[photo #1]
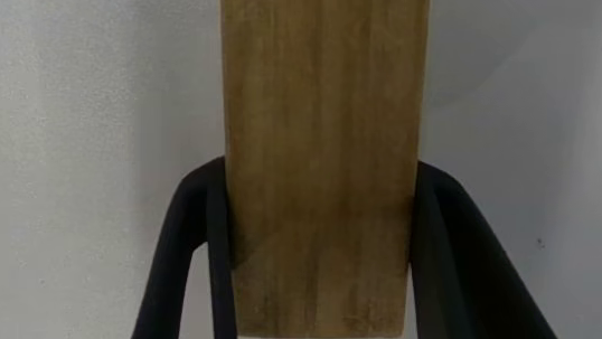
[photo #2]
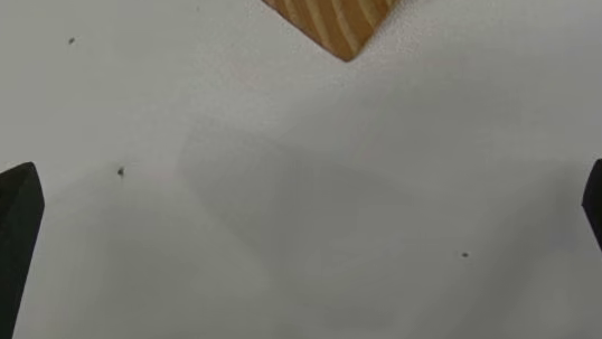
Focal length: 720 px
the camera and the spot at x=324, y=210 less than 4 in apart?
Nope.
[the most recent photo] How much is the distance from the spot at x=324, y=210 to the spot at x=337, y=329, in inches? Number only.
1.0
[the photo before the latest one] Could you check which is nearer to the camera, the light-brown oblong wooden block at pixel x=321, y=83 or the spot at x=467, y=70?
light-brown oblong wooden block at pixel x=321, y=83
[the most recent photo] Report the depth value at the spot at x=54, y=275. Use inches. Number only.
6.1
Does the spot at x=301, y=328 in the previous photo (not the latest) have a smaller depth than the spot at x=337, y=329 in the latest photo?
Yep.
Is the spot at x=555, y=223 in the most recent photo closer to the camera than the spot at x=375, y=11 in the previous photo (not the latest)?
Nope.
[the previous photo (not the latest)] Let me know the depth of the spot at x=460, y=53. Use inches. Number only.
5.1
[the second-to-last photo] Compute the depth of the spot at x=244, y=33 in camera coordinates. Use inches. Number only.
3.9
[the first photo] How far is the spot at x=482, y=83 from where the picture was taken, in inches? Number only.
5.1
